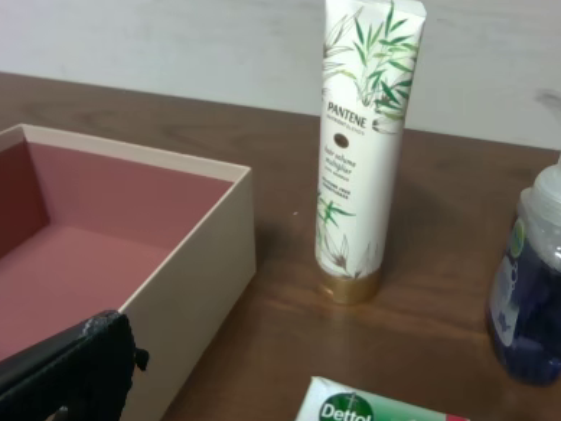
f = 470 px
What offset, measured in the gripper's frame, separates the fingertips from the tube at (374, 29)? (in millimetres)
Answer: 11 millimetres right, 42 millimetres up, 190 millimetres forward
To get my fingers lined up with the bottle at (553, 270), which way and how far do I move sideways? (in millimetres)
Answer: 107 millimetres right
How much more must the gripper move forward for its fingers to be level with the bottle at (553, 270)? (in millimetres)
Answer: 137 millimetres
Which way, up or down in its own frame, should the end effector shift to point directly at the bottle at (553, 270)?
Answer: down
